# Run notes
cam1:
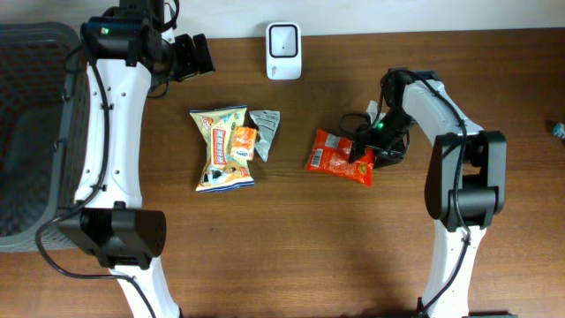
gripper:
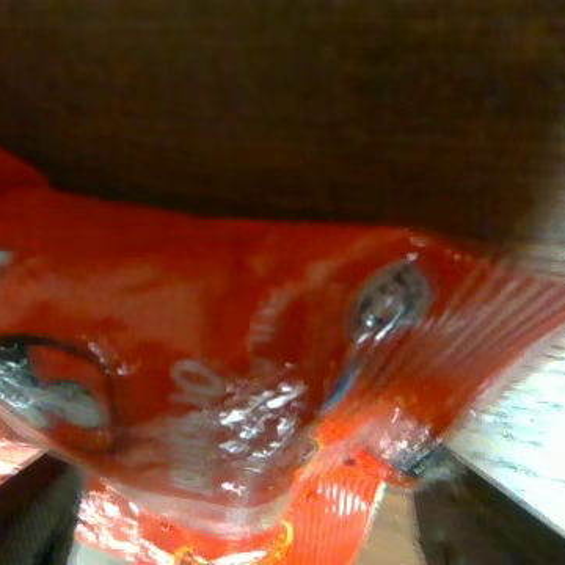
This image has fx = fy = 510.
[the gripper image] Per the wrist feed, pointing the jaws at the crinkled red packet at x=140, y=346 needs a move up.
